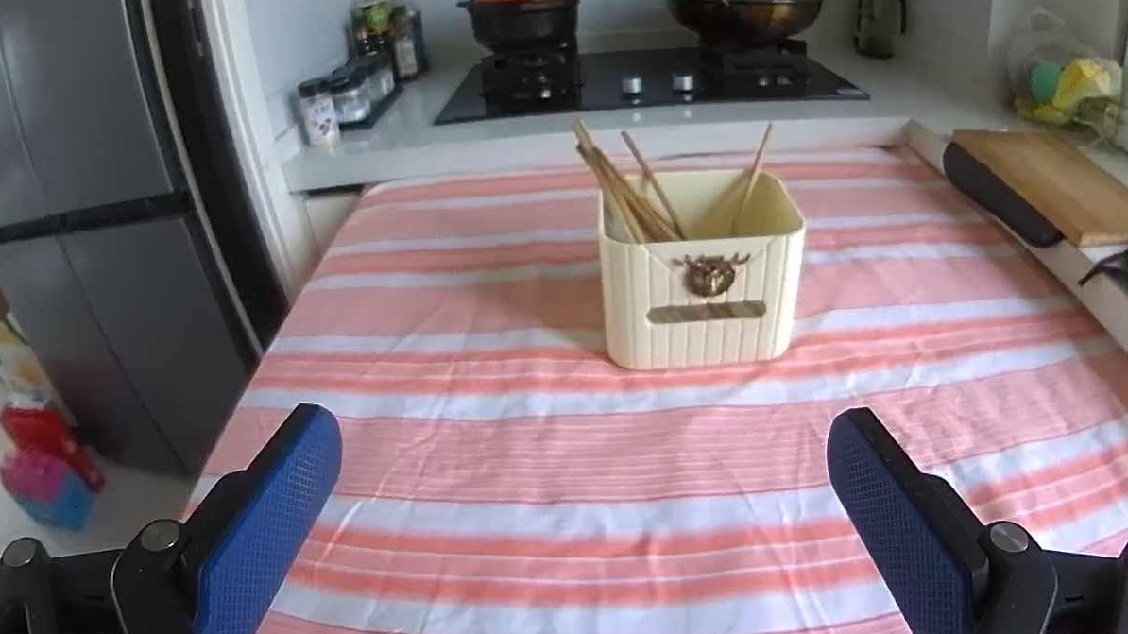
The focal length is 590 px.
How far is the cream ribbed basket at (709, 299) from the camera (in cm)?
46.5
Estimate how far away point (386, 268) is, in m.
0.660
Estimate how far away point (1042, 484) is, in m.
0.312
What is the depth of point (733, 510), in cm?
35.7
